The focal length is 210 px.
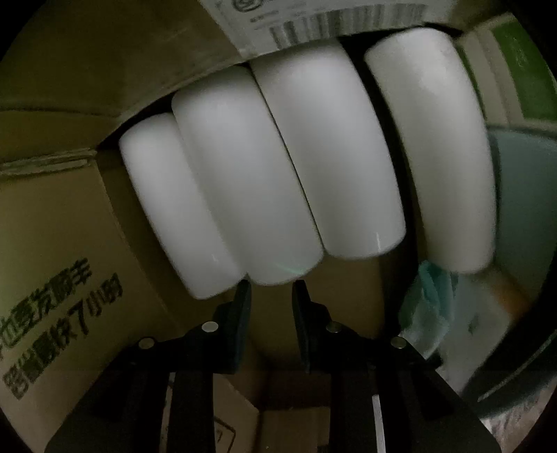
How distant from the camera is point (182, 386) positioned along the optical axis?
44 mm

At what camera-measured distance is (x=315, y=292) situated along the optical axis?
146 millimetres

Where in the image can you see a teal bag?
(432,297)
